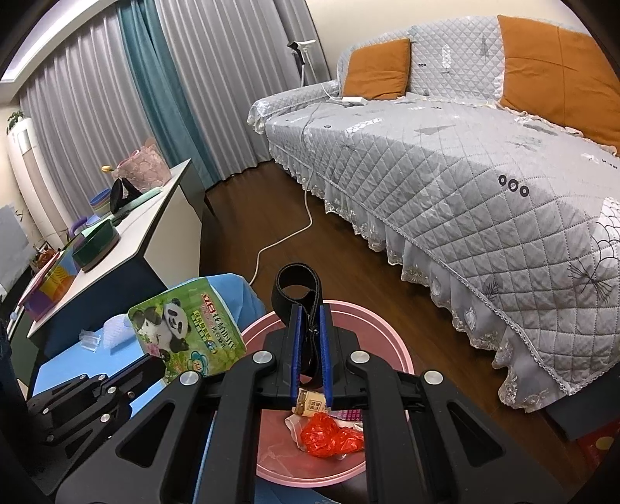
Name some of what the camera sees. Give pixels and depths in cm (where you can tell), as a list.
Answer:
- pink basket [145,165]: 70.9 cm
- crumpled red plastic bag [329,434]: 31.6 cm
- dark green bowl [95,244]
- green panda-print wrapper [186,326]: 17.4 cm
- white side counter [155,225]: 46.4 cm
- small tan carton [310,401]: 38.4 cm

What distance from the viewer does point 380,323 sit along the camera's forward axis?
10.77 inches

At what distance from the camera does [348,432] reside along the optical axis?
1.028 feet

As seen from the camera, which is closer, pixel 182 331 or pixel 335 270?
pixel 182 331

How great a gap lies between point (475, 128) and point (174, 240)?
0.761 metres

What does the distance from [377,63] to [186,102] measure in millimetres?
1565

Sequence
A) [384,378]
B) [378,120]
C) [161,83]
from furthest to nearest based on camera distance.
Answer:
[161,83] > [378,120] > [384,378]

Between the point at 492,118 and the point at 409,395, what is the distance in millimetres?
668

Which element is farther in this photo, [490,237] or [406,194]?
[406,194]

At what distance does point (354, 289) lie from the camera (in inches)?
27.36

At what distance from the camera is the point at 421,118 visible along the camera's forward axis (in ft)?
1.543

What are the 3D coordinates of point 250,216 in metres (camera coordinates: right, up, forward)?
(-0.331, 0.210, 1.277)

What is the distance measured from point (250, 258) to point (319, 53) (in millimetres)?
2025

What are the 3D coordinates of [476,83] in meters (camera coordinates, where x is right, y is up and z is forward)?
(0.661, 0.679, 0.580)

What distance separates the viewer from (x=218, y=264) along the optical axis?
1.004 m

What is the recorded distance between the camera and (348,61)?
4.092 feet

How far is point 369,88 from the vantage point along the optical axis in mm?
1010

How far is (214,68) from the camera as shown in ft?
4.770
